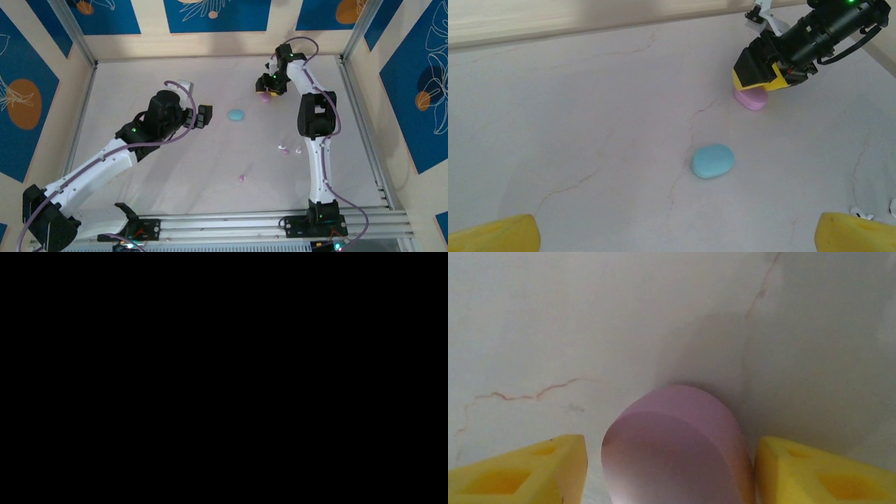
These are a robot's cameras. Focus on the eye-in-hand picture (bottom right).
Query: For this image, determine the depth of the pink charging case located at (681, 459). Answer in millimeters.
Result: The camera is 83 mm from the pink charging case located at (681, 459).
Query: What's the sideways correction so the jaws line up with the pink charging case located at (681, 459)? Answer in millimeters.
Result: Roughly 3 mm to the right for the pink charging case located at (681, 459).
